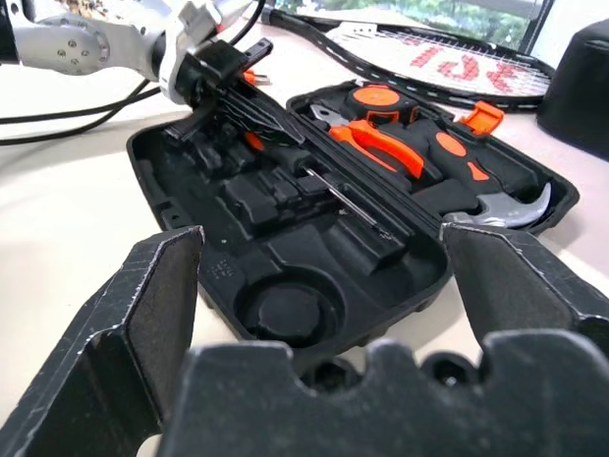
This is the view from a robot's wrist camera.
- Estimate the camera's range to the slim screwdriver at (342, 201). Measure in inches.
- Approximately 10.8 inches.
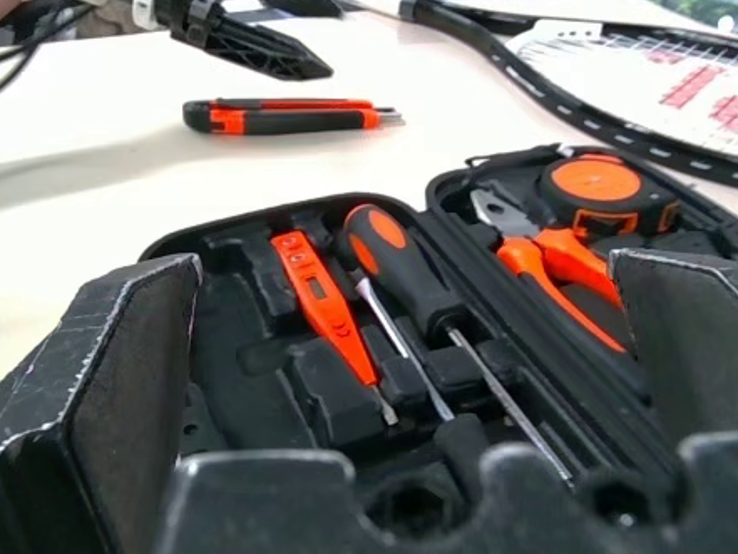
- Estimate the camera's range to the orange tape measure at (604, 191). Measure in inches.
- Approximately 13.4 inches.
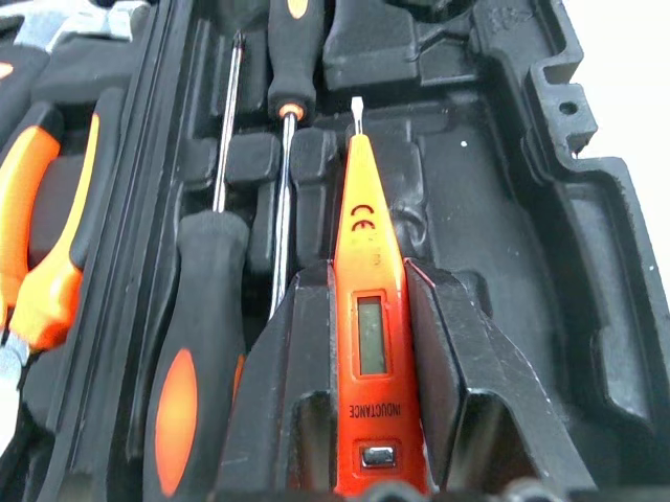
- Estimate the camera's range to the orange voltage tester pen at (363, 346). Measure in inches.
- Approximately 3.3 inches.
